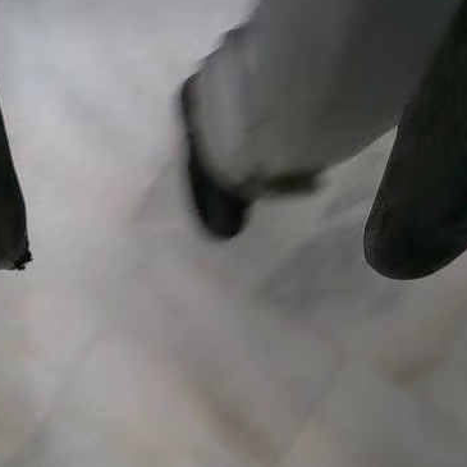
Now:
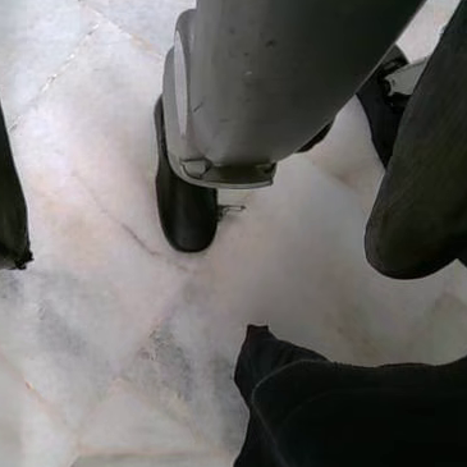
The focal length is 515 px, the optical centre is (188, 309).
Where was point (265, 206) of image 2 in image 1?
[313, 430]
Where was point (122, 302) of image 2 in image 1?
out of view
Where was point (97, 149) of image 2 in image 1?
[148, 390]
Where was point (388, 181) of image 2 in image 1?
on the gripper
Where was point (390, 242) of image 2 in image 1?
on the gripper
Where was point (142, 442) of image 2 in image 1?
out of view
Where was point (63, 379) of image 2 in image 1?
out of view
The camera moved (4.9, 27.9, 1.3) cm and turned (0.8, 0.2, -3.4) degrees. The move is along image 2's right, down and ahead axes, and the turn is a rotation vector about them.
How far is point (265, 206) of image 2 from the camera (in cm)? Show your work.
Match in image 1: (313, 430)
Lens distortion: small
Without the rotation = (313, 430) rotated by (-0.8, -0.2, 3.4) degrees = (304, 445)
Disparity in y = 445 − 206 = 239 px
Pixels from centre = 445 − 309 = 136 px
Depth = (focal length × move down − pixels from centre × move ahead) ÷ disparity = (515 × 27.9 − 136 × 1.3) ÷ 239 = (14368.5 − 176.8) ÷ 239 = 14191.7 ÷ 239 = 59.4 cm
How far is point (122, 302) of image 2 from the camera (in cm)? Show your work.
Match in image 1: out of view, so can't triangulate
Estimated depth ≈ 58.4 cm
